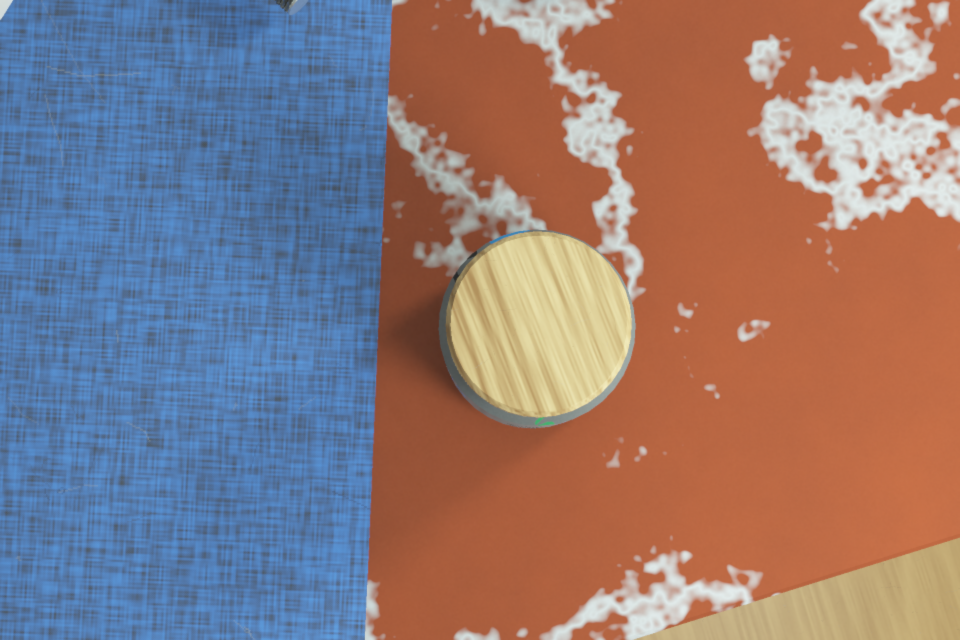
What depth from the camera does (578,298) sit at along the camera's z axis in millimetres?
653

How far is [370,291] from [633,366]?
123mm

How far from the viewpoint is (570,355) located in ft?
2.137

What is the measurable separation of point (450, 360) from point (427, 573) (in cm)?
12.1

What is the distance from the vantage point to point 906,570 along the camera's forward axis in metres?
1.493

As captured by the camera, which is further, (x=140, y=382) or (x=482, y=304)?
(x=140, y=382)

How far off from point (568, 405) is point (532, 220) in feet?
0.430

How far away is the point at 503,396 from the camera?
65.0cm

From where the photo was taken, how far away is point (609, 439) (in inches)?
29.38

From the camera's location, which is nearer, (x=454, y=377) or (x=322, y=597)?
(x=454, y=377)

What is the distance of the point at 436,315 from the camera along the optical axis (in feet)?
2.463

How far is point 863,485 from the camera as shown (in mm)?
745

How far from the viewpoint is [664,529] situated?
74.3 cm

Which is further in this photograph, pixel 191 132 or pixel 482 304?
pixel 191 132

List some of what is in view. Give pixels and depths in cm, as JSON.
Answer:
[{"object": "jar", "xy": [536, 328], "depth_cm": 65.2}]

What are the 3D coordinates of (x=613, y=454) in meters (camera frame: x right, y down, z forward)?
(0.060, 0.060, 0.746)

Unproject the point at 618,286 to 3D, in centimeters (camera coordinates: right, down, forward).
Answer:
(5.4, -1.3, 65.4)

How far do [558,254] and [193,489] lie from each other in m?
0.209
